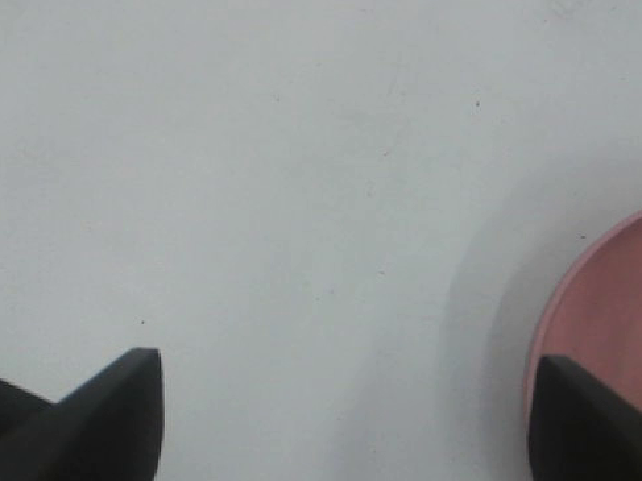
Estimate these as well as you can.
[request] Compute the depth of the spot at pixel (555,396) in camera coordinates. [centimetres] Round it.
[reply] The camera is 11 centimetres from the spot at pixel (555,396).
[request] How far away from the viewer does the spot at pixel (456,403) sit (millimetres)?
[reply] Estimated at 289 millimetres.
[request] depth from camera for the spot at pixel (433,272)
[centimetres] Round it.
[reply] The camera is 30 centimetres from the spot at pixel (433,272).
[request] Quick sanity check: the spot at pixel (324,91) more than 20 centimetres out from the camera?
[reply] Yep.
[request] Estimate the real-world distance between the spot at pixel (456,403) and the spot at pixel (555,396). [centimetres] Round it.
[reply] Approximately 18 centimetres.
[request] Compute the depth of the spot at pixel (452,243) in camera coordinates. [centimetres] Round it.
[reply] Close to 30 centimetres.
